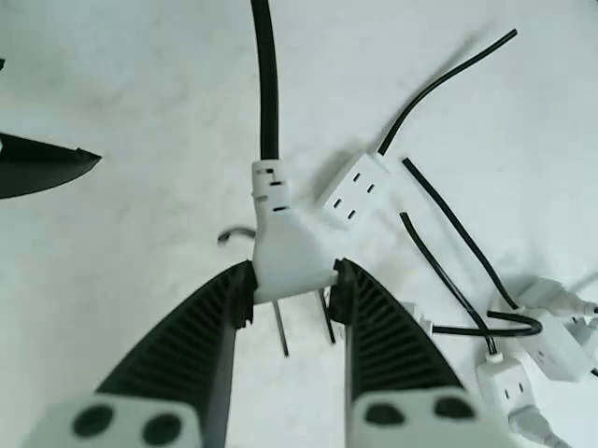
- further back: the spot at [174, 167] or the spot at [506, 150]: The spot at [506, 150]
- sensor-to-spot at [471, 200] distance: 30.4 cm
- camera range to the spot at [160, 318]: 26.6 cm
- est. distance the spot at [160, 318] to the spot at [481, 43]: 29.0 cm
- the spot at [302, 168] depth estimate: 28.0 cm
- lens-to-spot at [416, 260] distance: 29.7 cm
